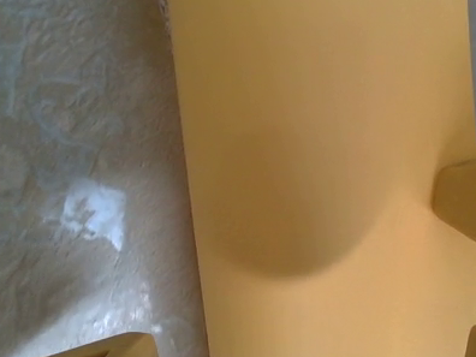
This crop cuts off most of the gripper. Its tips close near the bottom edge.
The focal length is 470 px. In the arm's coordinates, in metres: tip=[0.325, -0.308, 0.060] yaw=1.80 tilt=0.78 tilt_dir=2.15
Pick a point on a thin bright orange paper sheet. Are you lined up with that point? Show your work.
Thin bright orange paper sheet: pixel (317, 3)
Going straight down, the gripper lands at: (224, 297)
Gap right in the picture ≈ 0.020 m
Gap up in the picture ≈ 0.069 m
Picture right, in the arm's axes = (cos(yaw), sin(yaw)) = (cos(1.80), sin(1.80)) = (-0.227, 0.974)
Picture up, in the arm's axes = (-sin(yaw), cos(yaw)) = (-0.974, -0.227)
Move = gap right * picture right + gap up * picture up = 0.020 * (-0.227, 0.974) + 0.069 * (-0.974, -0.227) = (-0.072, 0.004) m
Target = tip + move = (0.325, -0.308) + (-0.072, 0.004) = (0.253, -0.304) m
Length of the move = sqrt((-0.072)^2 + 0.004^2) = 0.072 m
Lined up (within 0.02 m)? 0.072 >= 0.02, so no
